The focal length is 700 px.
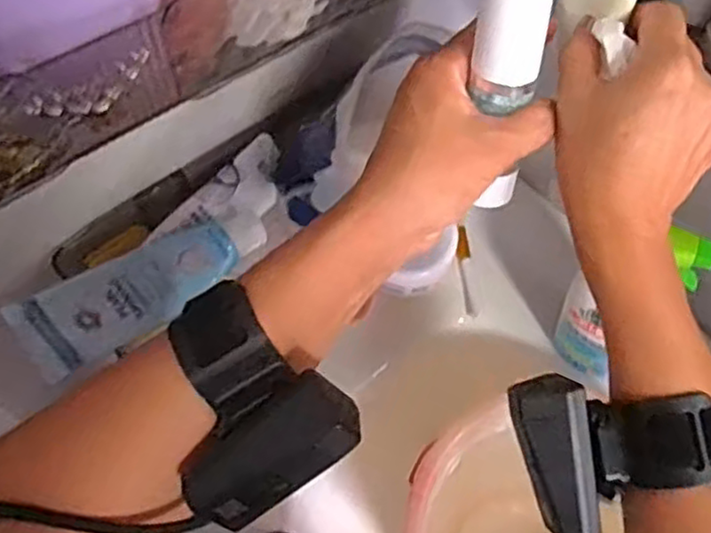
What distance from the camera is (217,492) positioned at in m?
0.300

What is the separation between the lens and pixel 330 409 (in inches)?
11.69

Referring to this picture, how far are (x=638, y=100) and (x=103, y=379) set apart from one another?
0.852 ft

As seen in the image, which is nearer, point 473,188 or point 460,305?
point 473,188

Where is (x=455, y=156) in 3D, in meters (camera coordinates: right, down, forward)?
(0.045, -0.049, 0.302)

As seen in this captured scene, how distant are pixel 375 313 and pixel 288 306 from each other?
38.5cm

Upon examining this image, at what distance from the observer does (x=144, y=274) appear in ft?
1.571

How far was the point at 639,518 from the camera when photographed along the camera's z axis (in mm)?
302

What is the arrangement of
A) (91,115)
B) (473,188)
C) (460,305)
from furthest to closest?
(460,305) > (473,188) > (91,115)

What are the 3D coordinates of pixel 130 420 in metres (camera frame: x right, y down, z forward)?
(-0.090, 0.061, 0.317)

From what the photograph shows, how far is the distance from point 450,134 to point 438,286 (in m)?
0.401

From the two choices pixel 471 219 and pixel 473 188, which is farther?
pixel 471 219

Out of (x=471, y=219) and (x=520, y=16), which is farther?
(x=471, y=219)

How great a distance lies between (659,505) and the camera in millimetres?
292

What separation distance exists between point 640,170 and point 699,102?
4.0 cm

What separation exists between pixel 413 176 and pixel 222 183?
0.245 metres

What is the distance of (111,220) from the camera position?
19.35 inches

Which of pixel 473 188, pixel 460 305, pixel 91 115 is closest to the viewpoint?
pixel 91 115

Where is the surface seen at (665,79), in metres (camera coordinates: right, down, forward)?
(0.134, -0.080, 0.279)

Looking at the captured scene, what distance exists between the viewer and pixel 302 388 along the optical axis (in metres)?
0.299

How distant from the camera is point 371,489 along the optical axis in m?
0.692

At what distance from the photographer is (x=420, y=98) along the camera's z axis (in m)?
0.312

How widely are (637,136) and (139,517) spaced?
0.854 feet
